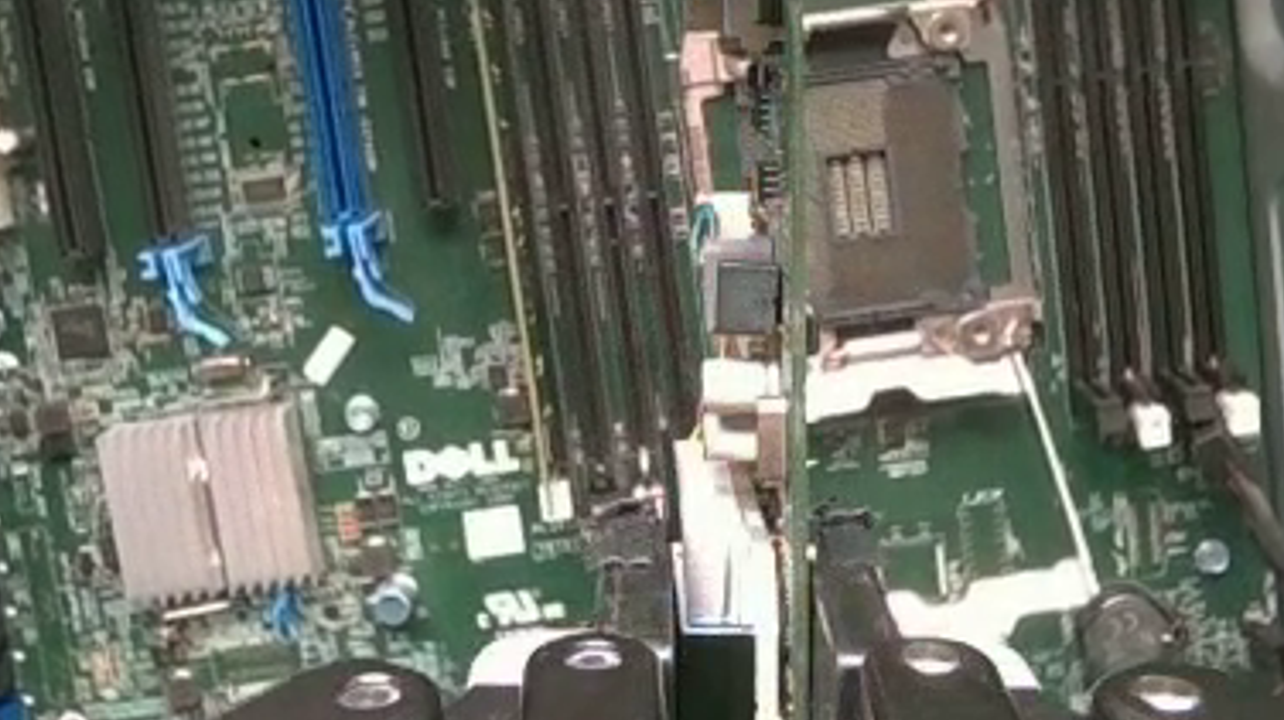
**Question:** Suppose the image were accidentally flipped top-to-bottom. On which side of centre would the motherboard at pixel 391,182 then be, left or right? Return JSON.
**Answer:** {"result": "left"}

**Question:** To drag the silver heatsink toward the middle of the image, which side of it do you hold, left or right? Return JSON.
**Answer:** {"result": "right"}

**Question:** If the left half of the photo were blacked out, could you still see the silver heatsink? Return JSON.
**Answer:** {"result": "no"}

